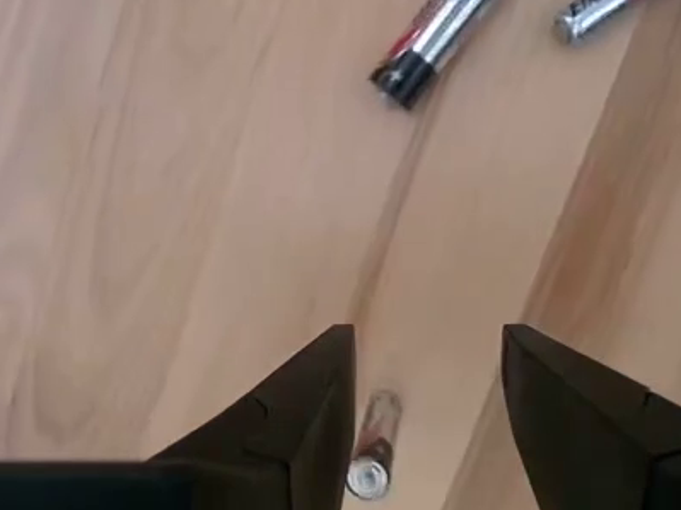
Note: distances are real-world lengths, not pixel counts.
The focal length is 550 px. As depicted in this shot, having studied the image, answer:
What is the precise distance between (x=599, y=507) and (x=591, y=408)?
0.01 meters

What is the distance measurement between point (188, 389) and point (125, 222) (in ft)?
0.18

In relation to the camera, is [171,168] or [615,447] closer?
[615,447]

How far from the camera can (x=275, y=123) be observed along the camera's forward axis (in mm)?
158

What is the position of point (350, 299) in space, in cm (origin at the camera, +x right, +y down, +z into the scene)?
(0.3, 1.3, 16.2)

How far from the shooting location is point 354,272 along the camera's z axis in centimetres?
16.0

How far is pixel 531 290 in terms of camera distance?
151mm

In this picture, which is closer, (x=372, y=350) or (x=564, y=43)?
(x=564, y=43)

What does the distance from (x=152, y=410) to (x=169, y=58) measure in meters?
0.11

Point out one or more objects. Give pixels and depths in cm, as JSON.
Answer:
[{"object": "loose batteries", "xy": [448, 21], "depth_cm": 14.3}, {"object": "counter", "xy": [82, 198], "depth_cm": 17.3}]

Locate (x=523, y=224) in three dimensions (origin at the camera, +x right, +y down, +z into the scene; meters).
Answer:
(0.050, -0.008, 0.149)

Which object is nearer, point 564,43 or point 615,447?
point 615,447

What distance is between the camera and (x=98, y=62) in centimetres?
16.6

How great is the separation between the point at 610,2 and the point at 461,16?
0.04m

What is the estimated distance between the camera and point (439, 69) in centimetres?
14.6

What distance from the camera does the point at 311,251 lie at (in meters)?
0.16

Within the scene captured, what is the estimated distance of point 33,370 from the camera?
0.18 m

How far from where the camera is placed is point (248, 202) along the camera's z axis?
0.536 feet
